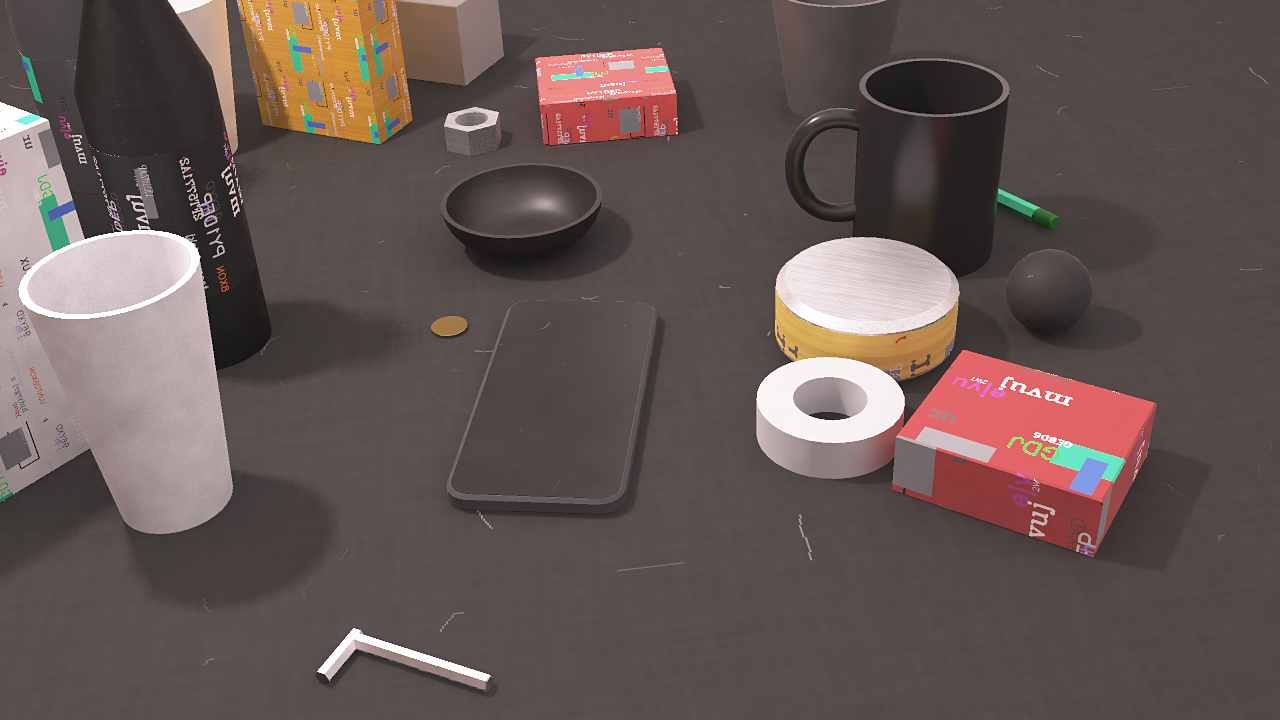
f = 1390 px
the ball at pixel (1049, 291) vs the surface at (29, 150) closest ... the surface at (29, 150)
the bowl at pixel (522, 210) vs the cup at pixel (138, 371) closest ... the cup
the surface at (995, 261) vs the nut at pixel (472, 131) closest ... the surface at (995, 261)
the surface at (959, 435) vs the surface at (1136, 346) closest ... the surface at (959, 435)
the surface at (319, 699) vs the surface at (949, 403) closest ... the surface at (319, 699)
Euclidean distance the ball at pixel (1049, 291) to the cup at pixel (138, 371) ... 40 cm
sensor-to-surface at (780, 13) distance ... 85 cm
